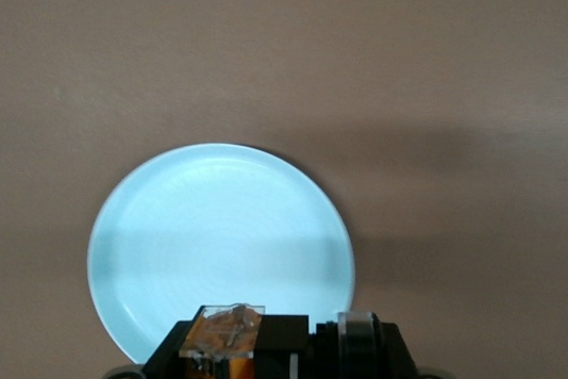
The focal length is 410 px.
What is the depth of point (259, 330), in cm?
13.7
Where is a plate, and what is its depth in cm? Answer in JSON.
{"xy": [218, 234], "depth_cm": 29.7}
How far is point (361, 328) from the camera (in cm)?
13.7
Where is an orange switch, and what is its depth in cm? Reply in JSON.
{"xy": [247, 374], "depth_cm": 12.7}
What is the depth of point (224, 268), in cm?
30.2
